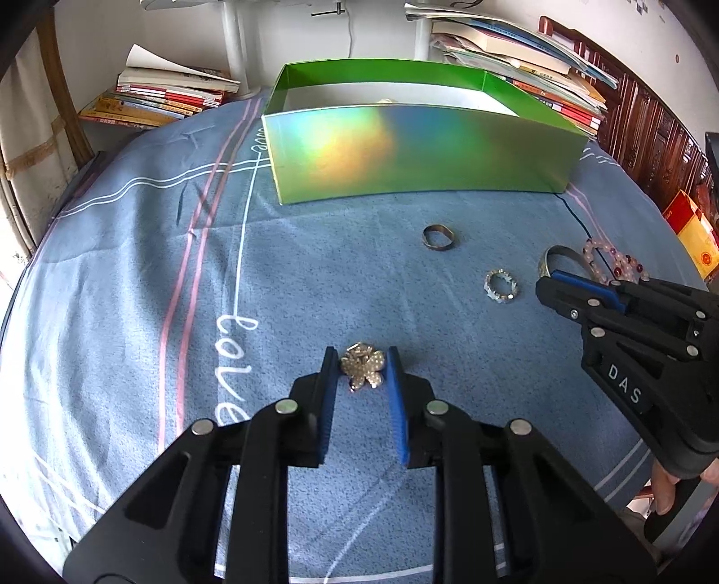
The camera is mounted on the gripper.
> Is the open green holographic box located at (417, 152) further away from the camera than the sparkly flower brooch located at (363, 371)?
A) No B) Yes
B
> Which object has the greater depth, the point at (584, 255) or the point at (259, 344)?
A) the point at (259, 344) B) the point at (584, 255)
B
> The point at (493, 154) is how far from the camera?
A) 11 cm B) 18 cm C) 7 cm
B
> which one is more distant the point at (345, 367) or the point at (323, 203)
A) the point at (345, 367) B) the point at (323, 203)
B
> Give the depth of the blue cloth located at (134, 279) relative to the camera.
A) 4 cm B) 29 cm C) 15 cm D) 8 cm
C
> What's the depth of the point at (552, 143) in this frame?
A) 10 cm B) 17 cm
B
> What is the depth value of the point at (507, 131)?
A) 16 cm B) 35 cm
A
